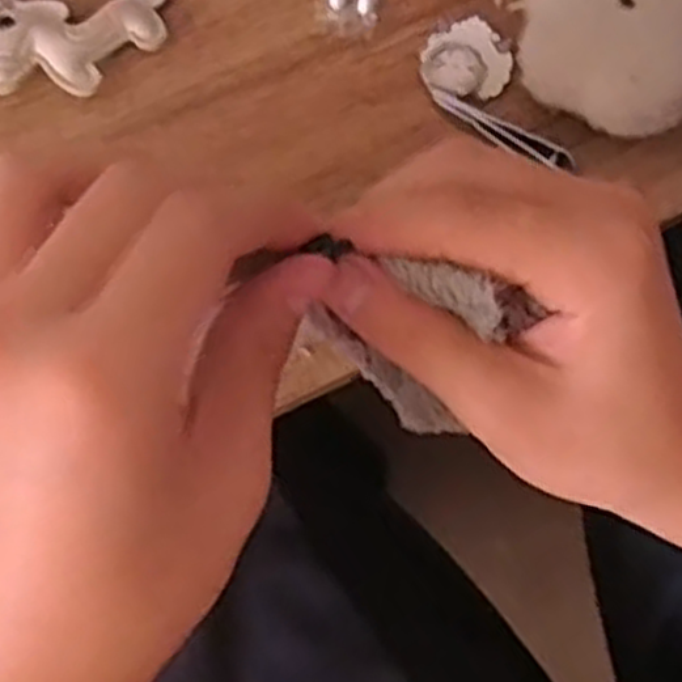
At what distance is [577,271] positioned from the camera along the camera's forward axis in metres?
0.25

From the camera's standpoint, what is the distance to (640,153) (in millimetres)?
358

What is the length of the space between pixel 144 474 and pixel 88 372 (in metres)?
0.03

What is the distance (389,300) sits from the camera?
0.26 m

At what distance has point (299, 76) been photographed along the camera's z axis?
1.282 feet

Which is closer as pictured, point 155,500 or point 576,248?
point 155,500

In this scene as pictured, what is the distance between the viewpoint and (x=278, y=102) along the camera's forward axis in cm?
38.7

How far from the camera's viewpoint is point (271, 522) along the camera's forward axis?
50.4cm

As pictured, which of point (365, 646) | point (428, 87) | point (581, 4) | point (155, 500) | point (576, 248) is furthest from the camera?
point (365, 646)

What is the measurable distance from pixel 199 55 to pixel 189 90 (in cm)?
1.5

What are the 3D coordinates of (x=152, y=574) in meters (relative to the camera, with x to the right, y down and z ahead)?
(-0.040, 0.050, 0.226)

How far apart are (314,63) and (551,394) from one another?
0.19 meters

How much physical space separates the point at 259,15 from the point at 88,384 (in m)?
0.24

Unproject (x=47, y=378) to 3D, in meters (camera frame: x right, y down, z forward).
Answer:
(-0.055, 0.007, 0.204)

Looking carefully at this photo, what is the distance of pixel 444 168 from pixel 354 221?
27 millimetres

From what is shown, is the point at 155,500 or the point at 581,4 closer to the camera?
the point at 155,500

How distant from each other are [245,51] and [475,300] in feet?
0.61

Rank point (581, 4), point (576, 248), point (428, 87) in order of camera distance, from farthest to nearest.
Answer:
point (428, 87) → point (581, 4) → point (576, 248)

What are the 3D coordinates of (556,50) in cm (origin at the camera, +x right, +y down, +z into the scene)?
(7.3, -9.8, 34.4)

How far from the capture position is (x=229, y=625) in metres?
0.50

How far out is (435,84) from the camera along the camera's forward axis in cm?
37.9

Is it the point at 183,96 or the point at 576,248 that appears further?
the point at 183,96

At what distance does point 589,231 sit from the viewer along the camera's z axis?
0.25m
